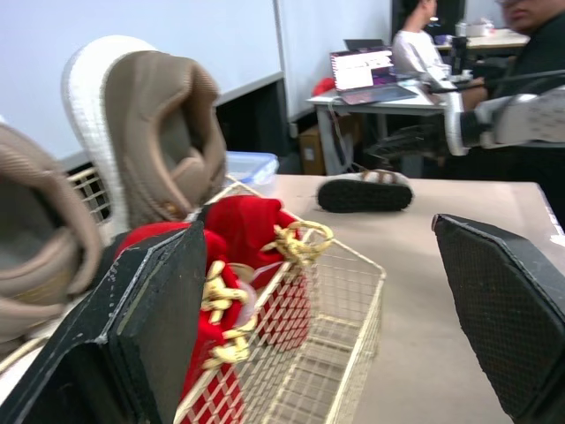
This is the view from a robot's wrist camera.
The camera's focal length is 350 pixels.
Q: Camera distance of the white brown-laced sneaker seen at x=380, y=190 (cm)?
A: Roughly 54.8 cm
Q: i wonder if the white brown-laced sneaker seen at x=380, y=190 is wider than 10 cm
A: Nope
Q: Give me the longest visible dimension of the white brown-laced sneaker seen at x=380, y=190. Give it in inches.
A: Roughly 5.8 in
